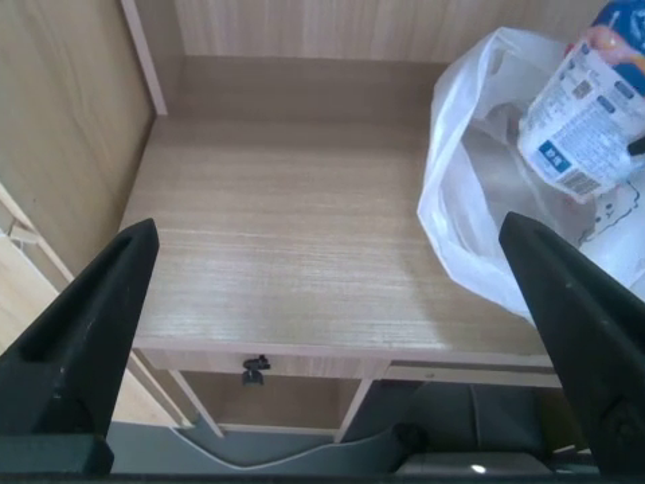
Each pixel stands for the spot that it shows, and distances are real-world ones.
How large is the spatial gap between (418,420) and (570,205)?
72.4 centimetres

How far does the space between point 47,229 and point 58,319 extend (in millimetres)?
364

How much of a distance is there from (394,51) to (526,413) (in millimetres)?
921

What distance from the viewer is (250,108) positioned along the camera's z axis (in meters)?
0.62

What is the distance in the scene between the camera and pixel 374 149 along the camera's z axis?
1.940 ft

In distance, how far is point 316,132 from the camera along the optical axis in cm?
60.3

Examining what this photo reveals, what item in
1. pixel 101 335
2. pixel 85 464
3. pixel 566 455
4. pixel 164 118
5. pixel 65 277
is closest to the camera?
pixel 85 464

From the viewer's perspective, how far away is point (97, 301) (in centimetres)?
9.2

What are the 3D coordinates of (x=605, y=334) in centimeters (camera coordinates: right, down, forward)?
(5.5, 1.8, 9.0)

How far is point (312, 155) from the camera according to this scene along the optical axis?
577 mm

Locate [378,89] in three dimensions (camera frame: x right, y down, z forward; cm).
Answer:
(8.2, -22.5, 66.7)

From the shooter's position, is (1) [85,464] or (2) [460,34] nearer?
(1) [85,464]

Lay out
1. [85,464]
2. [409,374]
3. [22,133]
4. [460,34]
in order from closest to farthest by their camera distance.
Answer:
[85,464]
[22,133]
[409,374]
[460,34]

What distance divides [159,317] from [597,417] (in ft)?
1.32

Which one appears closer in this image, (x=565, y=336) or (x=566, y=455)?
(x=565, y=336)

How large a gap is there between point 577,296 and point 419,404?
1.10m

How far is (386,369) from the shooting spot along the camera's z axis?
1.741 ft

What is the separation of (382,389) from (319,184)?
2.437ft

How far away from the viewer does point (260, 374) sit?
0.49m

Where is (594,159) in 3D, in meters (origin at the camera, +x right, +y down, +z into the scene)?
(0.255, -0.077, 0.438)

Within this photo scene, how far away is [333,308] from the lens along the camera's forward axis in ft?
1.48

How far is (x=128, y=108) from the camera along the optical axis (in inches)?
20.79

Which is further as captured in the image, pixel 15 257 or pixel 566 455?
pixel 566 455
